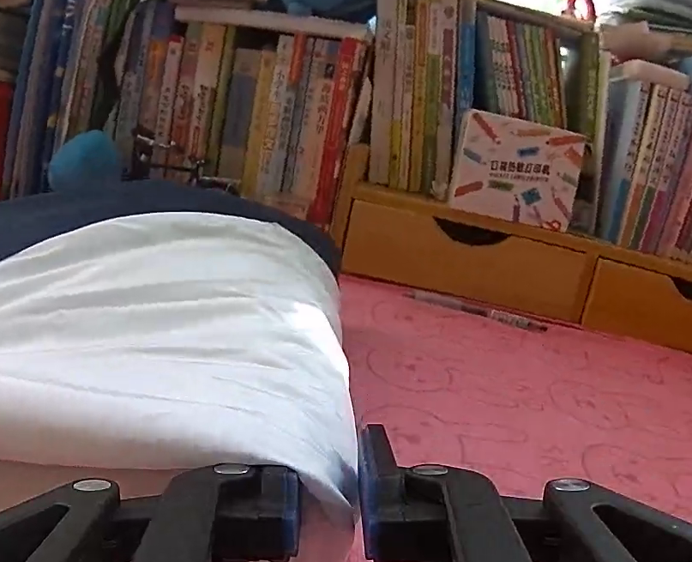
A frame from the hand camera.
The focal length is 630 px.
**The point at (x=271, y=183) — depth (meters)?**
approx. 0.647 m

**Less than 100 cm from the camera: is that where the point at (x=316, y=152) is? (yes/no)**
yes

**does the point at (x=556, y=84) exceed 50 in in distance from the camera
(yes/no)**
no

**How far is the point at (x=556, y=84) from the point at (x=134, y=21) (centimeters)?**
approx. 43.9 cm

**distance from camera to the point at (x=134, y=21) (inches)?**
approx. 23.6 in

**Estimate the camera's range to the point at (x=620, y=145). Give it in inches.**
approx. 23.3 in

